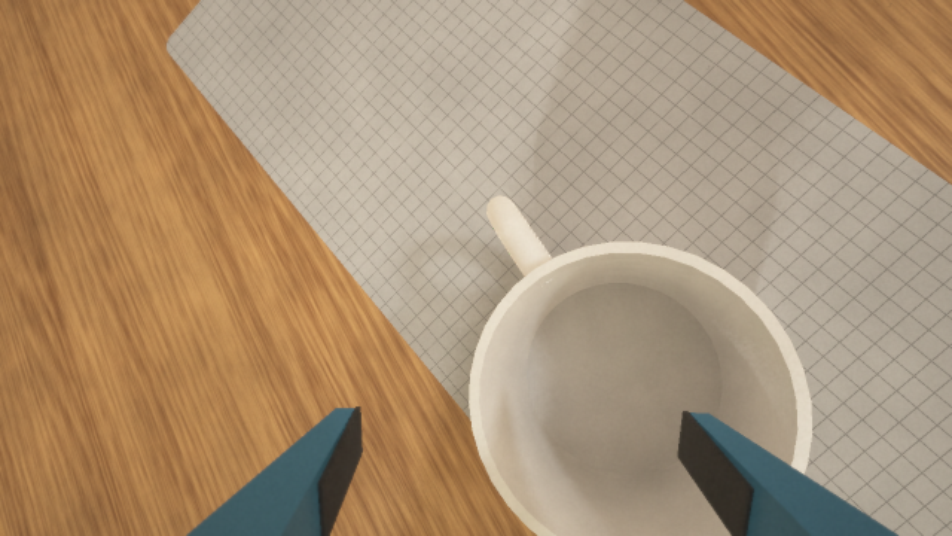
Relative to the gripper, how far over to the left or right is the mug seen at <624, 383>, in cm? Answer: Right: 5.2cm
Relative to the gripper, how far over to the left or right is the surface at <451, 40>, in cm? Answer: Left: 2.2cm
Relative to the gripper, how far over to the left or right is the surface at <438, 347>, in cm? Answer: Left: 2.8cm
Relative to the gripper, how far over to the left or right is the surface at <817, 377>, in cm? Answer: Right: 12.2cm
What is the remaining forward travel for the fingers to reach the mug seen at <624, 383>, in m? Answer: 0.093m
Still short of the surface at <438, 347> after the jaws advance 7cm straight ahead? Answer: Yes
